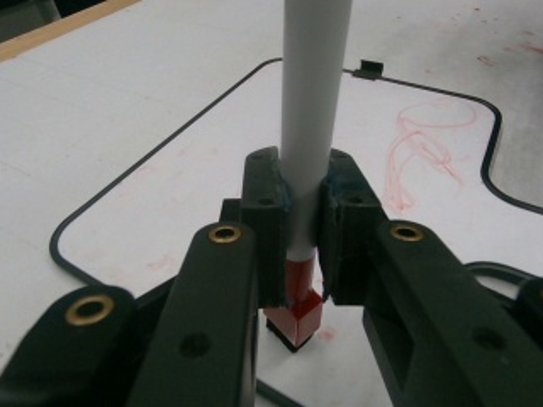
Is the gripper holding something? Yes, the gripper is holding something between its jaws.
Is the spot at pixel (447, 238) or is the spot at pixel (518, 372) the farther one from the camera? The spot at pixel (447, 238)
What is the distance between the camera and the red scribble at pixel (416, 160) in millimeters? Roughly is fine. 186 mm
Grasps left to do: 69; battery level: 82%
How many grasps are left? 69 grasps
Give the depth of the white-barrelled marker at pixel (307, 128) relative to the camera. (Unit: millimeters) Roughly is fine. 81 mm
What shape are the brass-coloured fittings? Round rings
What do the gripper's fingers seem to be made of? They seem to be made of dark plastic.
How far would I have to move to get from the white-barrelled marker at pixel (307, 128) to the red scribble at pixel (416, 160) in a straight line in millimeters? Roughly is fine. 125 mm
